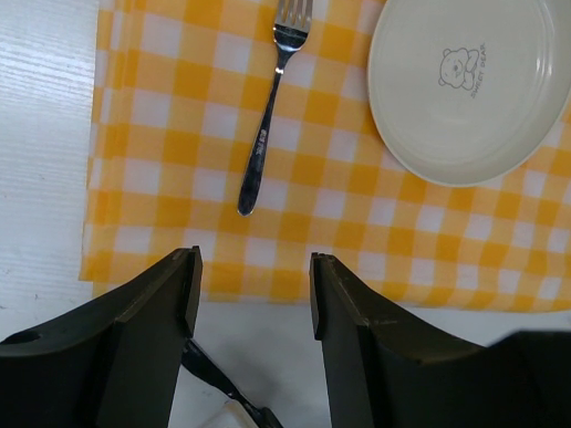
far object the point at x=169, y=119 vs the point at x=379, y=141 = point at x=379, y=141
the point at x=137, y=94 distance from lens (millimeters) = 301
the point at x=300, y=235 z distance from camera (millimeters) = 371
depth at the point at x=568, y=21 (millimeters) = 376
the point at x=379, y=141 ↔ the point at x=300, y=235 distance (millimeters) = 103
